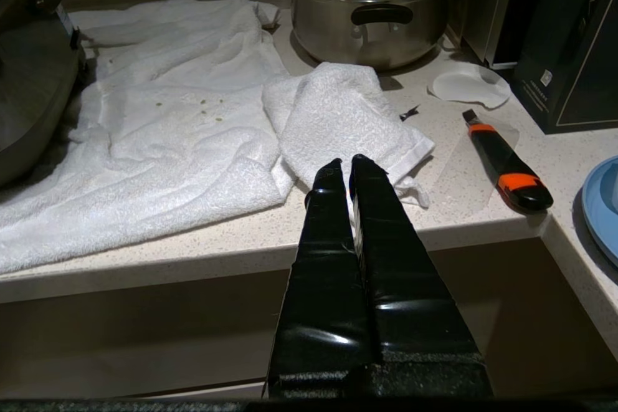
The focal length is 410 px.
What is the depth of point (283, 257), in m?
0.402
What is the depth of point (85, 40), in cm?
69.8
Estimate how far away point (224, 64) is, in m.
0.628
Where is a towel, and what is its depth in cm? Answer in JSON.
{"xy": [334, 119], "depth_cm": 43.0}
